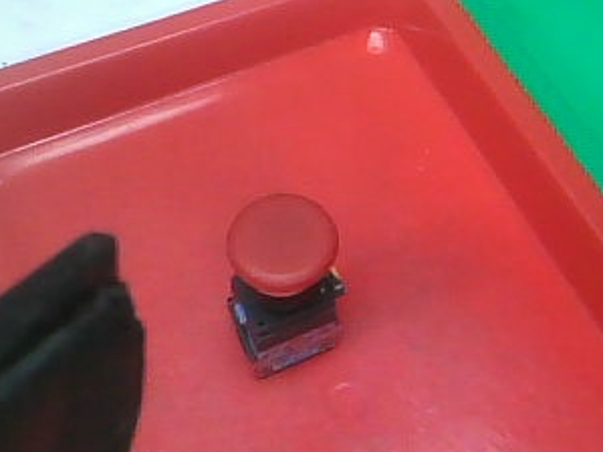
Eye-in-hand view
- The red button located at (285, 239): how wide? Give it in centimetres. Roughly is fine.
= 4
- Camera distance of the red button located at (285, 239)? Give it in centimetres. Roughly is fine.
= 34
